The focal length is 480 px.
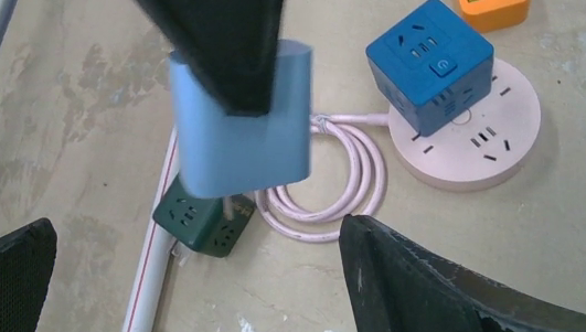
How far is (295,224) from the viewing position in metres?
0.406

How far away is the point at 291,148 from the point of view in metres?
0.142

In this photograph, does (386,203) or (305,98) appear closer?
(305,98)

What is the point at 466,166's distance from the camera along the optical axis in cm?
34.8

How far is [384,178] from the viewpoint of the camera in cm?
38.9

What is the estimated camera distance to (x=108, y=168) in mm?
485

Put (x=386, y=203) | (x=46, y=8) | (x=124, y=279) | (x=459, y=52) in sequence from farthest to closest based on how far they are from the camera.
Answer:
(x=46, y=8)
(x=124, y=279)
(x=386, y=203)
(x=459, y=52)

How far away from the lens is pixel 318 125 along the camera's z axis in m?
0.403

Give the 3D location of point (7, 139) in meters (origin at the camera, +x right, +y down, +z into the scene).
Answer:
(-0.358, -0.033, 0.550)

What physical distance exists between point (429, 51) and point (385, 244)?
0.747 feet

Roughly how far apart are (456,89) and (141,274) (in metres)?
0.290

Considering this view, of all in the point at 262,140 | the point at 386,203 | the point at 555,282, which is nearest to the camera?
the point at 262,140

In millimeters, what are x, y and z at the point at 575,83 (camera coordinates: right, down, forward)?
(204, -61, 371)

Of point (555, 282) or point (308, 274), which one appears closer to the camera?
point (555, 282)

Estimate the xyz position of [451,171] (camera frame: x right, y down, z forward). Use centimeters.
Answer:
(11.0, 0.4, 35.0)

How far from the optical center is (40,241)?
124mm

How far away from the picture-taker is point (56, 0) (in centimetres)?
59.8

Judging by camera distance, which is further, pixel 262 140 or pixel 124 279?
pixel 124 279

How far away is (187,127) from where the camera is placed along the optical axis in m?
0.132

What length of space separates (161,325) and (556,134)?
0.350 m

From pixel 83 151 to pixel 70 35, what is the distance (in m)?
0.171

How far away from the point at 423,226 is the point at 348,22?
198mm

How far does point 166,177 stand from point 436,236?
0.234m
